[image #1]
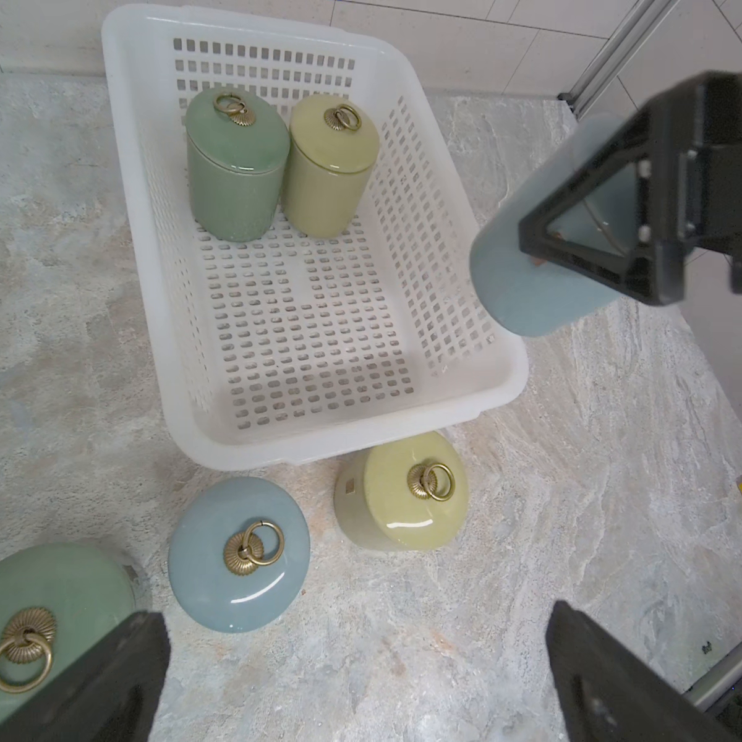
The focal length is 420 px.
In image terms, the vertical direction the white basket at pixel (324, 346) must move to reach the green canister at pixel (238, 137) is up.
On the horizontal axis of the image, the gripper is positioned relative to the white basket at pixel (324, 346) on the right.
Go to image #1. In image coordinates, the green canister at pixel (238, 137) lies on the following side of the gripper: left.
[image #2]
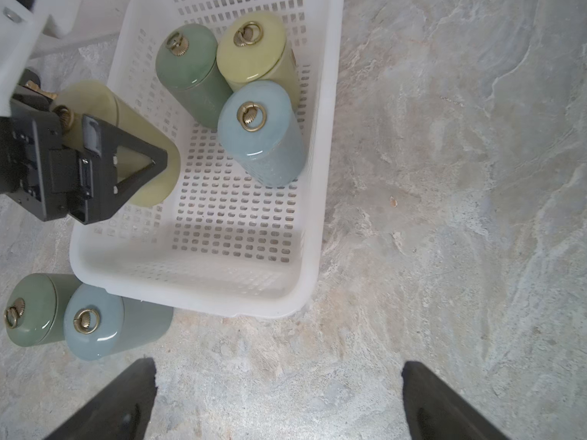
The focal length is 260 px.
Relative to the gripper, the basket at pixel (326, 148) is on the right.
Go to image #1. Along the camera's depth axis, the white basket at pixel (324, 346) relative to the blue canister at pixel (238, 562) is farther.
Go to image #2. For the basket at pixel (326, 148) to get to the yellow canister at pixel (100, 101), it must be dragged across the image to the left.
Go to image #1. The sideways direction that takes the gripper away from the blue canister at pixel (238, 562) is right.
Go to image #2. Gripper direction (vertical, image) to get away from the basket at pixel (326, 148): down.
